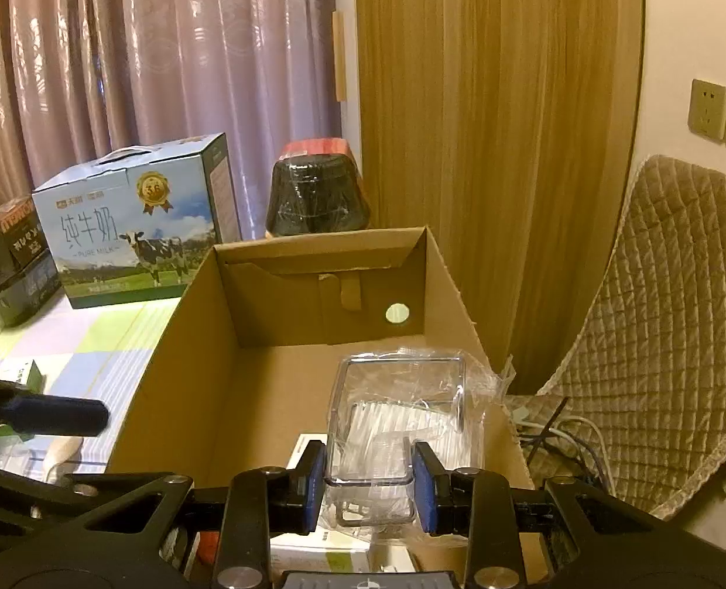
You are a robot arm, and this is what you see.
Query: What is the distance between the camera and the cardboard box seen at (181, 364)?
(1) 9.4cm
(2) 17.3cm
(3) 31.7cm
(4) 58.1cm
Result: (3) 31.7cm
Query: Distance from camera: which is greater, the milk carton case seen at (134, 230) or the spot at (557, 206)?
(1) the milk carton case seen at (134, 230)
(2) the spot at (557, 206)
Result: (2) the spot at (557, 206)
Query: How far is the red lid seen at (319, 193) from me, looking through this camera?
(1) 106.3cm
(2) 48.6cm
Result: (2) 48.6cm
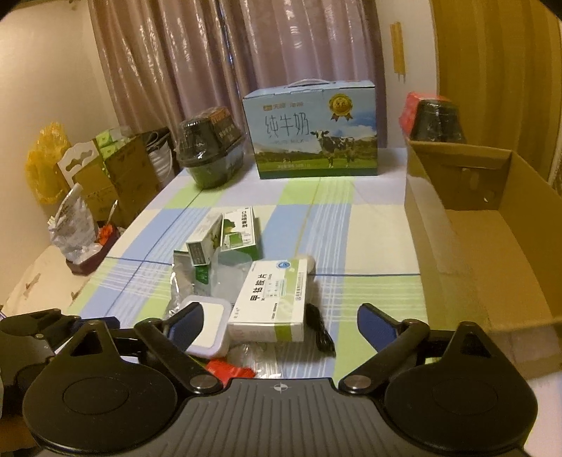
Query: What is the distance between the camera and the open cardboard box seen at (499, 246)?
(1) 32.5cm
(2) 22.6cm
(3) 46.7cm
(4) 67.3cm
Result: (1) 32.5cm
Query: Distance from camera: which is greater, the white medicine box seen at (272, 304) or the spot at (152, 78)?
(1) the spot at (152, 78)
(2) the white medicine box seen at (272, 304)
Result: (1) the spot at (152, 78)
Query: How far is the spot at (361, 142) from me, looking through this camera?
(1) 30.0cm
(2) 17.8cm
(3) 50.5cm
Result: (3) 50.5cm
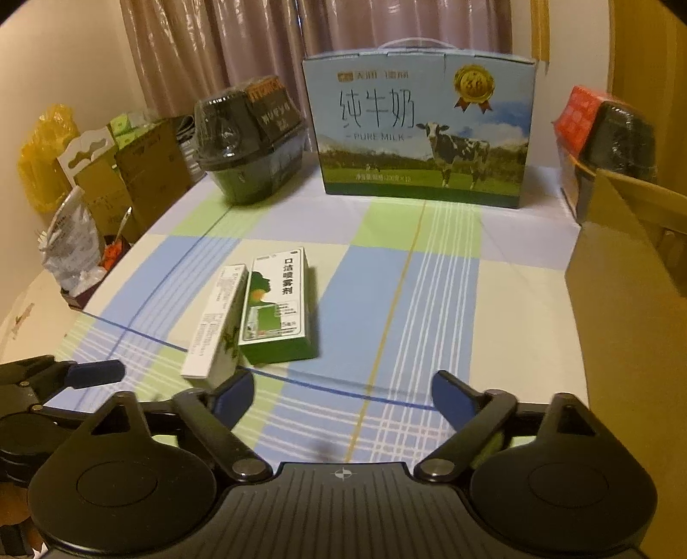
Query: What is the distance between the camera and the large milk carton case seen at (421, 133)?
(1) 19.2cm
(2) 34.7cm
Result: (2) 34.7cm
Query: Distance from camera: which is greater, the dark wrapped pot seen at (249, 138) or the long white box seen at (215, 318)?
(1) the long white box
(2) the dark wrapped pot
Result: (2) the dark wrapped pot
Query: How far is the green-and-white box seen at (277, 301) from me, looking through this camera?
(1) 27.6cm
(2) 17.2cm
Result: (1) 27.6cm
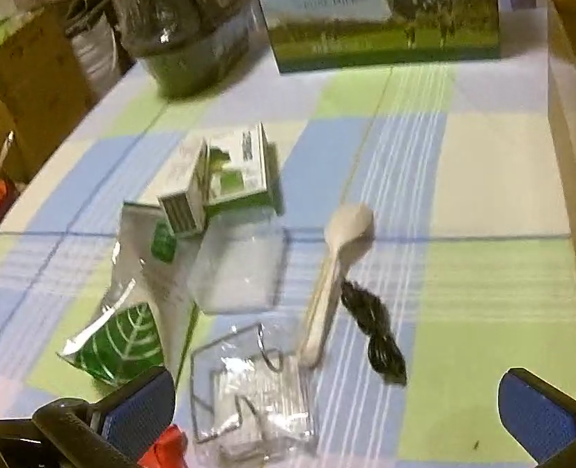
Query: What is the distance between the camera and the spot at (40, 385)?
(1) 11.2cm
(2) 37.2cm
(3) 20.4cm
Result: (2) 37.2cm
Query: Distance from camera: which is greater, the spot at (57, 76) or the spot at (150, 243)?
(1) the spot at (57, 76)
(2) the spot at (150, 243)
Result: (1) the spot at (57, 76)
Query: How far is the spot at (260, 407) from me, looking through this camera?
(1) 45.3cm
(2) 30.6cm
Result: (2) 30.6cm
